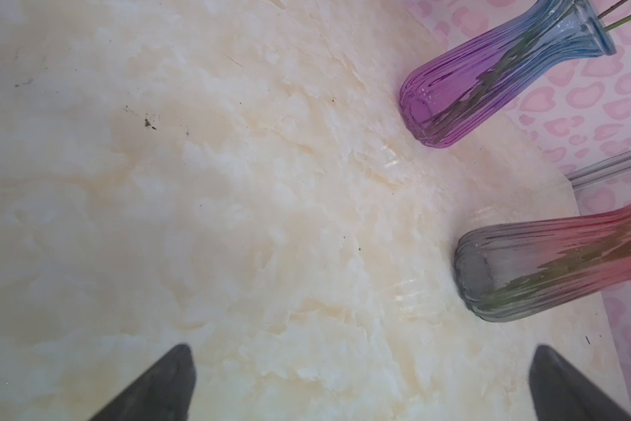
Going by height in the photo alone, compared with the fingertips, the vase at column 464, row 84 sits higher.
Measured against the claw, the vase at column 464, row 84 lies right.
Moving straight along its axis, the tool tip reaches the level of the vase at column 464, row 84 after 34 centimeters.
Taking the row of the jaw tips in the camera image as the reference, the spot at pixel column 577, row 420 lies below it.
